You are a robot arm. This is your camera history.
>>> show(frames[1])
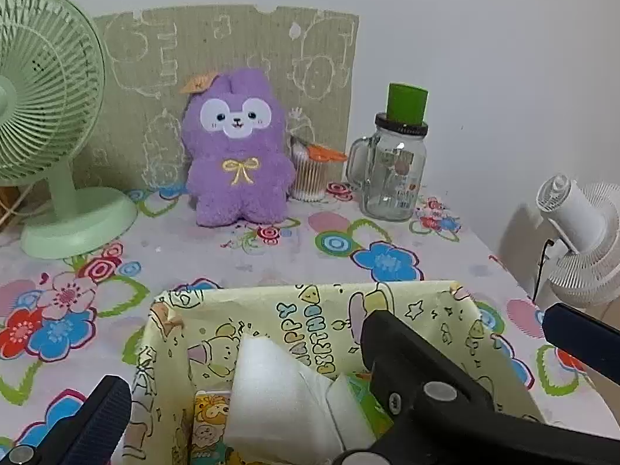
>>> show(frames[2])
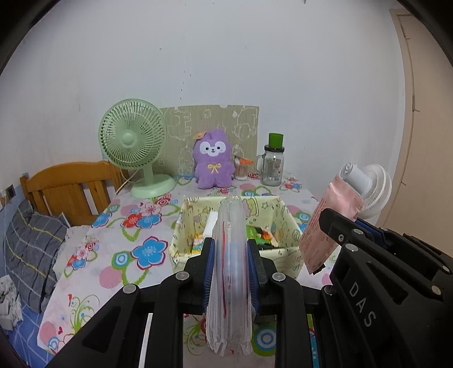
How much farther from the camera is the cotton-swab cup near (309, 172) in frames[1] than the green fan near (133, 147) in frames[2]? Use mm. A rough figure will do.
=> 72 millimeters
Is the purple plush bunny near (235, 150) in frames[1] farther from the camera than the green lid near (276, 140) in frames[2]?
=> no
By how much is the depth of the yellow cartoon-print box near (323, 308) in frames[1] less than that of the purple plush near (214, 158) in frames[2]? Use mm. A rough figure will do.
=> 362 millimeters
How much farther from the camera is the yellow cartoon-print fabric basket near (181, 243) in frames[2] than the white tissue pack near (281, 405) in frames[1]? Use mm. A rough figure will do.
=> 67 millimeters
